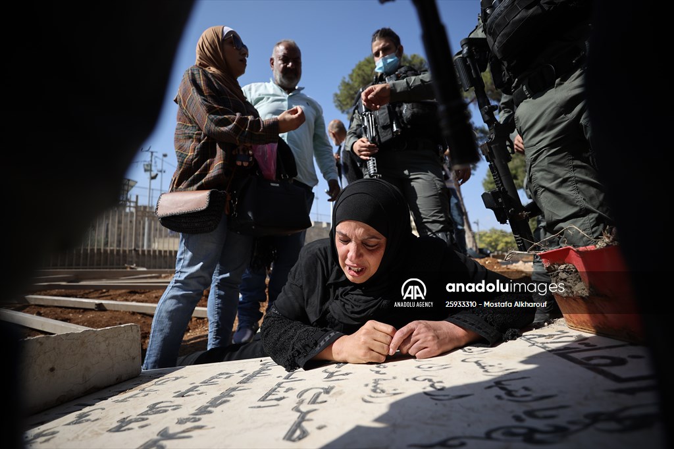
**Question:** The man in white shirt, length end to end? In metres, please. Reply in plain English.
**Answer:** My estimate is 1.49 m.

**Question:** The man in white shirt — depth? In metres, please. Reply in plain English.
**Answer:** Approximately 2.14 m.

**Question:** distance camera the marble gravestone
In metres, please. Reply in plain English.
**Answer:** Around 0.86 m.

**Question:** How far is the man in white shirt near x=305, y=177 from the marble gravestone near x=383, y=400? In metres, please. Reply in plain English.
**Answer:** It comes to 1.43 m.

